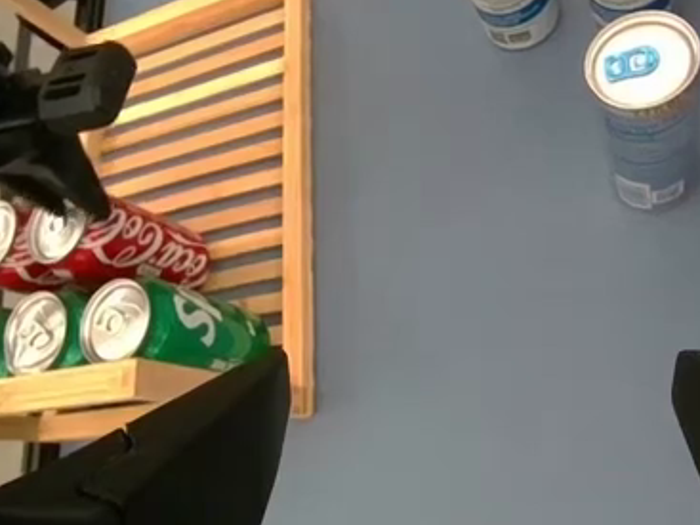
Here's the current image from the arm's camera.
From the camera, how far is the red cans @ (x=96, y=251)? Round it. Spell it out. Forty-two centimetres.
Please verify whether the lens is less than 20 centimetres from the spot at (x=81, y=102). No.
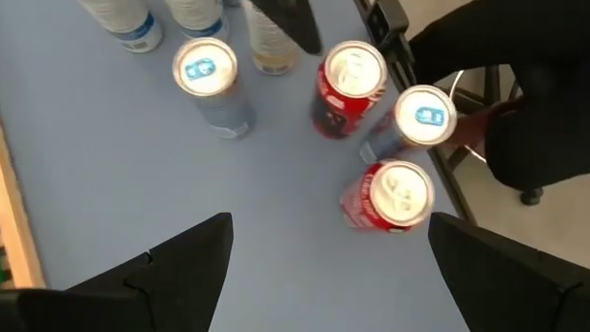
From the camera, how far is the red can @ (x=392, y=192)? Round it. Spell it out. Twenty-six centimetres.
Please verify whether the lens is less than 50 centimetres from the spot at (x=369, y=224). Yes.
